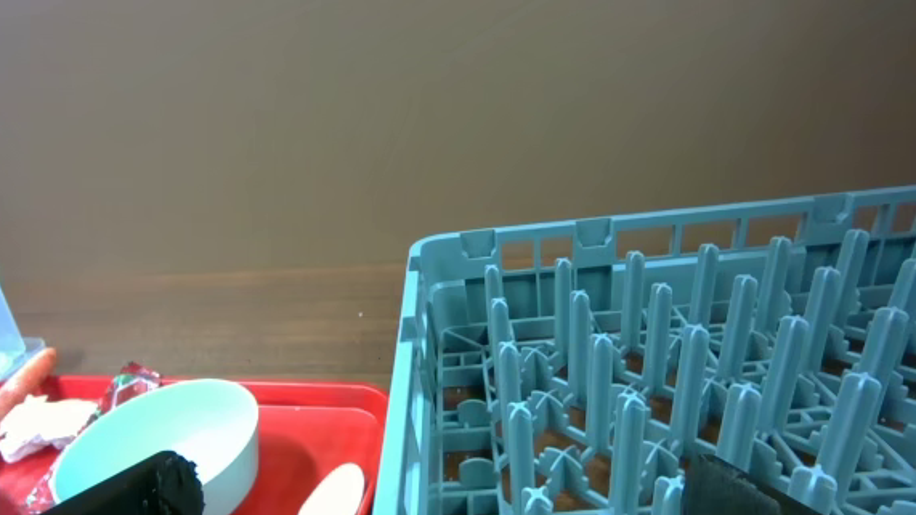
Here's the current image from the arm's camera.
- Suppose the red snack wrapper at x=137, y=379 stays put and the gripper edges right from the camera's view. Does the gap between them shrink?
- no
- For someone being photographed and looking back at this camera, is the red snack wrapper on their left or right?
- right
